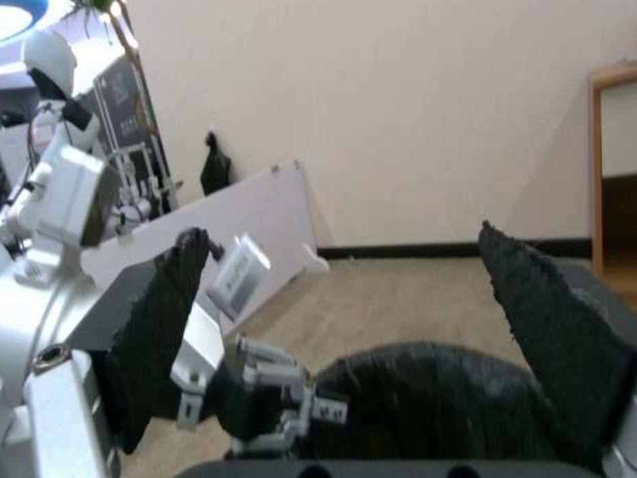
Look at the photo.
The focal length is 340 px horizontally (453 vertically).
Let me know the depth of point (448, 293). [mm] ~1110 millimetres
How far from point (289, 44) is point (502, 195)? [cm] ~99.0 centimetres
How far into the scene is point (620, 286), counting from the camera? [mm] ~793 millimetres
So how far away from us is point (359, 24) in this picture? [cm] ~129.2 centimetres
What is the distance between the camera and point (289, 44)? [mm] ~1498 millimetres
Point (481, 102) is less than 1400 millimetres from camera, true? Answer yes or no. yes
